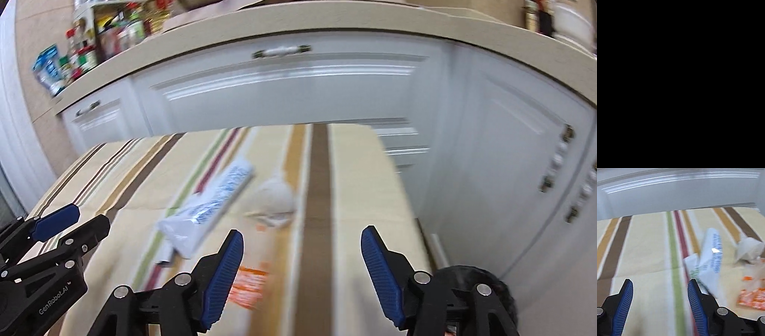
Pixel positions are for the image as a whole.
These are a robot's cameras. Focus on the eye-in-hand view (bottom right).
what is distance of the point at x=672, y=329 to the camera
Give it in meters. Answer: Approx. 0.164 m
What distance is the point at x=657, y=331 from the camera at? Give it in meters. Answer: Approx. 0.161 m
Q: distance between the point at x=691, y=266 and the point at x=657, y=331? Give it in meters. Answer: Approx. 0.108 m
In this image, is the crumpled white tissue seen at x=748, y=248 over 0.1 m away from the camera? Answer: Yes
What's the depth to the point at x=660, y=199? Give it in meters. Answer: Approx. 0.484 m
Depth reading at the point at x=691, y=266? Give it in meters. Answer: Approx. 0.228 m
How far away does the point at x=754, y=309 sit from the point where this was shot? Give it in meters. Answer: Approx. 0.174 m
